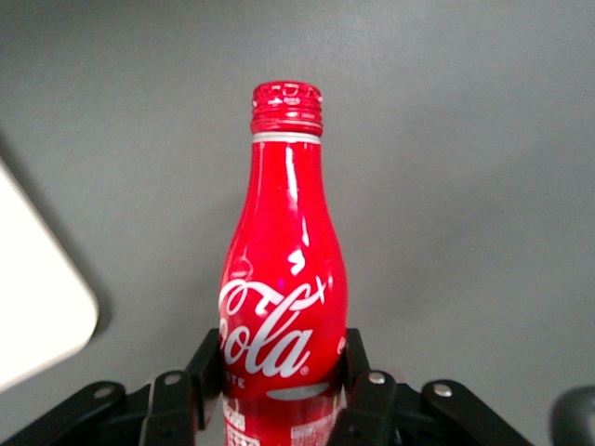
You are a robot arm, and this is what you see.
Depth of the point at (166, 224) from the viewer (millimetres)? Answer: About 303 millimetres
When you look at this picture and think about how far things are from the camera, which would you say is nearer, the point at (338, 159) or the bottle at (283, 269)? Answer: The bottle at (283, 269)
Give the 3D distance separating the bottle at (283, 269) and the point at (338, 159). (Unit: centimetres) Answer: About 21 centimetres
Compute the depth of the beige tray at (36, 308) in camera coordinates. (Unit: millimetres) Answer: About 301 millimetres
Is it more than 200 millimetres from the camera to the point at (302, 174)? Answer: No
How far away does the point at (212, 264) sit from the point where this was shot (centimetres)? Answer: About 31 centimetres
